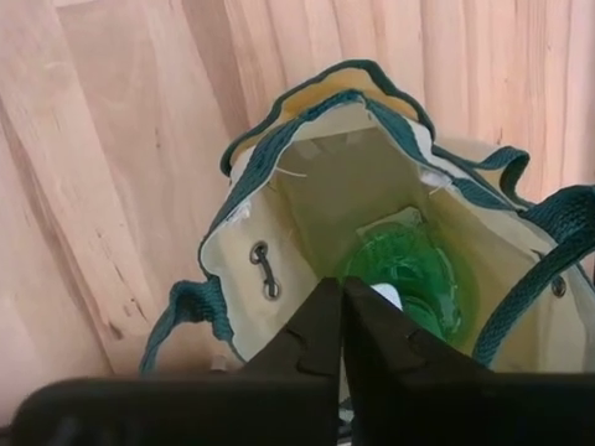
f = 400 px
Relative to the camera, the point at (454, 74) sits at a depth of 25.7cm.
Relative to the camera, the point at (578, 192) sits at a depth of 11.6cm.
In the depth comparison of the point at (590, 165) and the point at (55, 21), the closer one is the point at (55, 21).
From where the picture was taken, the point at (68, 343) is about 29.1cm away.
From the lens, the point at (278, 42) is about 24.1cm away.
